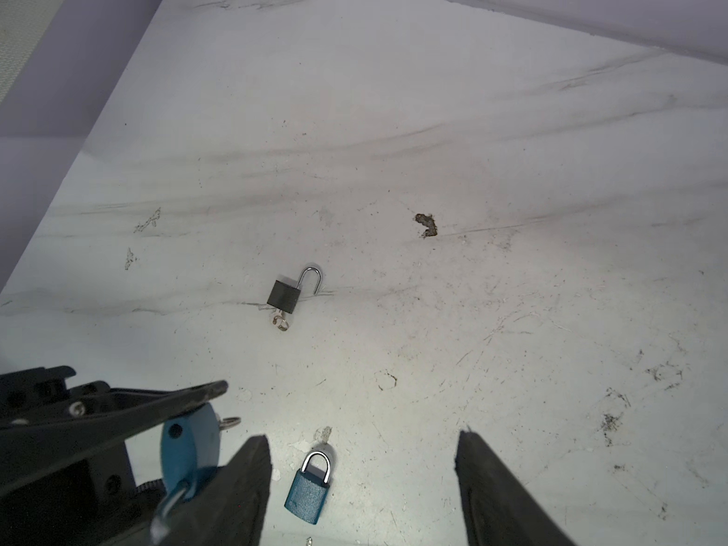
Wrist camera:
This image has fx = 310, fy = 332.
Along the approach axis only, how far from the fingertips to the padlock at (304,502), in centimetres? 12.4 centimetres
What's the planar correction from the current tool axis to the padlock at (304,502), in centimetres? 5.3 centimetres to the left / 25.1 centimetres down
